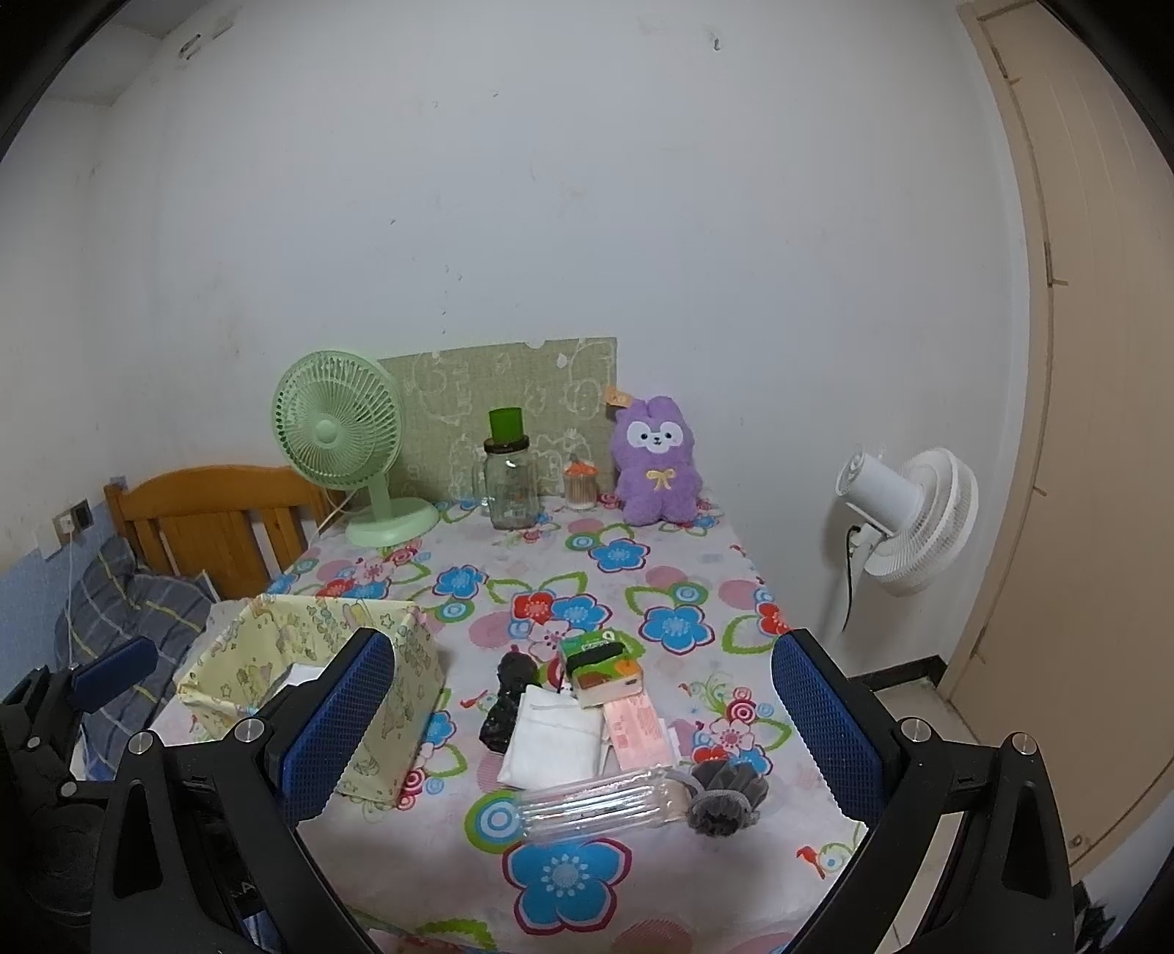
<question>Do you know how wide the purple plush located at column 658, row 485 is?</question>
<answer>12.1 cm</answer>
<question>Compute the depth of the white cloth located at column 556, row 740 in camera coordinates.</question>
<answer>30.3 cm</answer>
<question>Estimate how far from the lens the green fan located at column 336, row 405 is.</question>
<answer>55.1 cm</answer>
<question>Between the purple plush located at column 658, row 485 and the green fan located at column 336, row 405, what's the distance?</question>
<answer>48.9 cm</answer>
